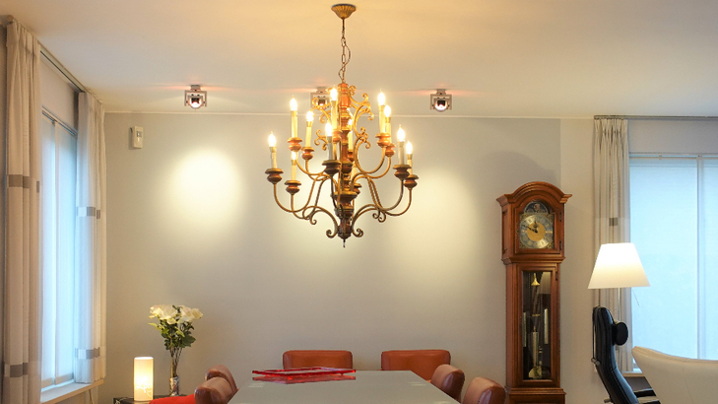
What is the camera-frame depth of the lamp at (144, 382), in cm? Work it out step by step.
Edge pixels: (143, 356), (143, 402)
Real size across the line of sight ≈ 30.6 cm
Size in pixels = 402 − 356 = 46 px
Focal length ≈ 890 px
Depth = focal length × real size / size in pixels = 890 × 30.6 / 46 = 592.0 cm
